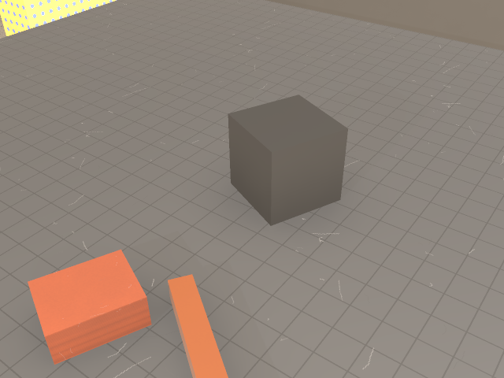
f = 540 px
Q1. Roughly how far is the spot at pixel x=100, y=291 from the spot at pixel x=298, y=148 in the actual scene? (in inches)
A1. 4.7

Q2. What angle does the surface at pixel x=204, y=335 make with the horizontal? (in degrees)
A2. 0

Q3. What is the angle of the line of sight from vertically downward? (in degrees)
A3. 54

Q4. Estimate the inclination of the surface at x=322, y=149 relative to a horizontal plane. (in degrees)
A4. 90

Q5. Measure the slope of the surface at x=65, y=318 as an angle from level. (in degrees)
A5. 0

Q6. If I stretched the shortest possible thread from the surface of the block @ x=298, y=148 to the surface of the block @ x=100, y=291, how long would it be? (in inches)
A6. 3.2

